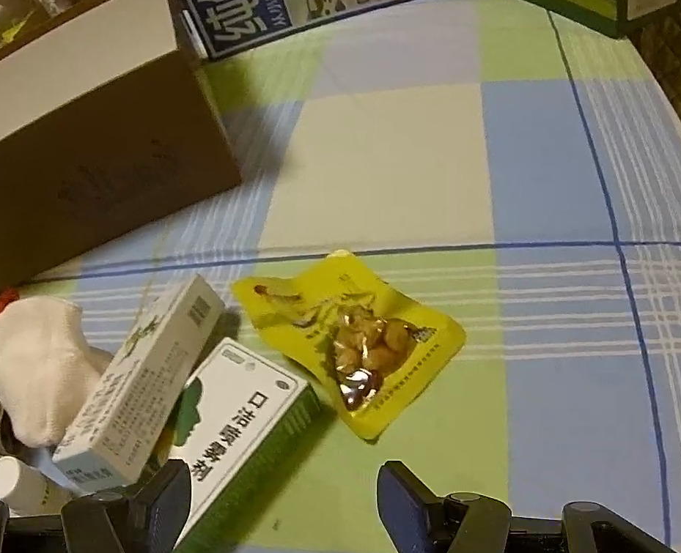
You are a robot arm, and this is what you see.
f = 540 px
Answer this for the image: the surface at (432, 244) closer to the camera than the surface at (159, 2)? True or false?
True
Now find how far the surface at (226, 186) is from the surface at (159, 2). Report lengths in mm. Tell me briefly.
roughly 254 millimeters
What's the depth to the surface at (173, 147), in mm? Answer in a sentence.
It's about 353 millimeters away.
